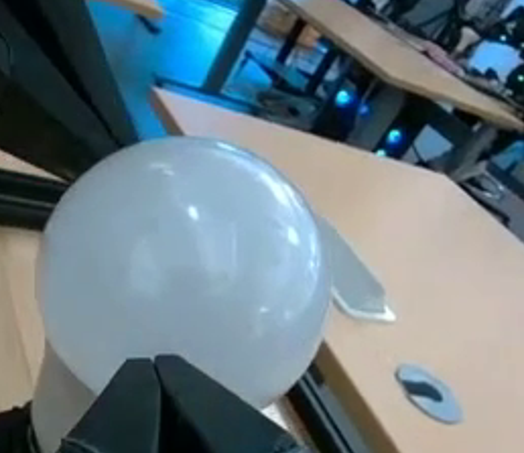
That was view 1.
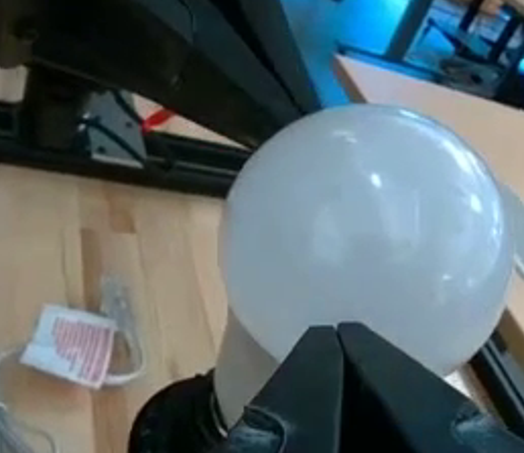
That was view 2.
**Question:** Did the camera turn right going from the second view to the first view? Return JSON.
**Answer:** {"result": "yes"}

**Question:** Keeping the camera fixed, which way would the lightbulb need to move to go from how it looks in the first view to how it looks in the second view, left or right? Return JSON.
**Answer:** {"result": "right"}

